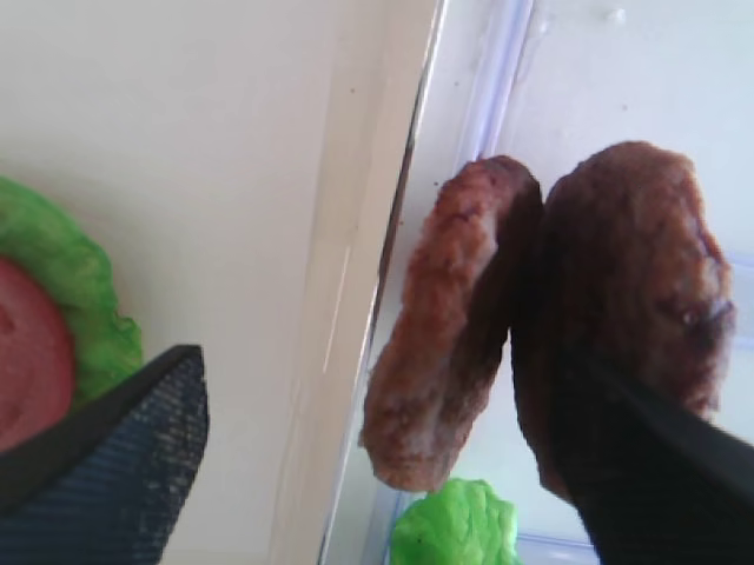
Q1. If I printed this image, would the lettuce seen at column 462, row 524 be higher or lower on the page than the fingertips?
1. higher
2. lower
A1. 2

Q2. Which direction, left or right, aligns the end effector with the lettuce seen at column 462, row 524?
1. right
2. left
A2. 1

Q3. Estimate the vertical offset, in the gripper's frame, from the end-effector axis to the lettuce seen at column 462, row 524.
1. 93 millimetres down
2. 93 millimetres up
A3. 1

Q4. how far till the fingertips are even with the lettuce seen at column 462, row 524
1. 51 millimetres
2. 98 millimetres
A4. 1

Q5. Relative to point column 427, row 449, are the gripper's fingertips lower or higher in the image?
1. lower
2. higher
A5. 2

